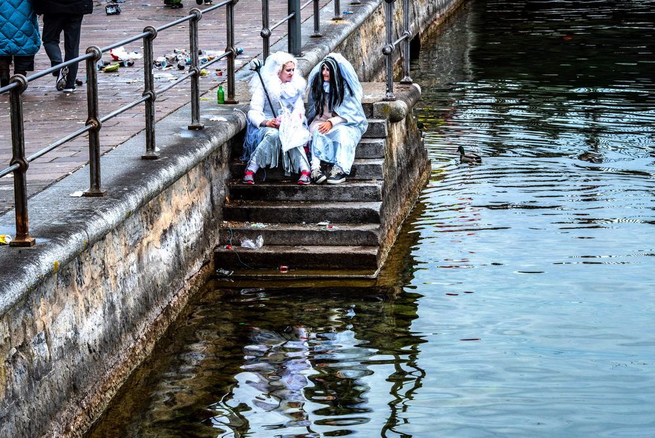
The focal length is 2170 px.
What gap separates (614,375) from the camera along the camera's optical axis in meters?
13.1

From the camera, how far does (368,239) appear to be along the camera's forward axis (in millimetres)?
17297

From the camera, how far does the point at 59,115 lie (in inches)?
730

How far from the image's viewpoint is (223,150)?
1798 centimetres

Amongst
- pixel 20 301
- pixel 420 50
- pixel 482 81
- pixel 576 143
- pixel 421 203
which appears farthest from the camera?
pixel 420 50

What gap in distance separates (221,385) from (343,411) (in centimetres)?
112

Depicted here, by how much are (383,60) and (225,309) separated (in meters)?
20.5

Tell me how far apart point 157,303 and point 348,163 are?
3.97 m

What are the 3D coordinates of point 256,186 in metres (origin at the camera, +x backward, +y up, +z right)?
(-18.14, 0.27, -0.59)

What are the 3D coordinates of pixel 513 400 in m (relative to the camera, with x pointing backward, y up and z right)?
(-12.41, -1.04, 1.07)

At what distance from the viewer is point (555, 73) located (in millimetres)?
35125

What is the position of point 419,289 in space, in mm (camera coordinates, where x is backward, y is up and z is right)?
(-16531, -540, 706)

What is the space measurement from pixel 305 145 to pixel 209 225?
5.15 ft

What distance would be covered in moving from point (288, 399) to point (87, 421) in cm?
131

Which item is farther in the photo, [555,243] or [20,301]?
[555,243]

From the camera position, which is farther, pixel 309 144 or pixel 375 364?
pixel 309 144

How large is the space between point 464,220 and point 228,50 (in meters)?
3.09

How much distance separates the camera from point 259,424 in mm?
11930

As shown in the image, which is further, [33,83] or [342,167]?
[33,83]

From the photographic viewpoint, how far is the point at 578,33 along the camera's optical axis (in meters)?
43.0

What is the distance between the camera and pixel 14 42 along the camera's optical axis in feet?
66.7

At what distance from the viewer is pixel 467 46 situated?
41.9m

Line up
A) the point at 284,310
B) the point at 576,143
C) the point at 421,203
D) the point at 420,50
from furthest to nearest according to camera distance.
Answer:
the point at 420,50, the point at 576,143, the point at 421,203, the point at 284,310
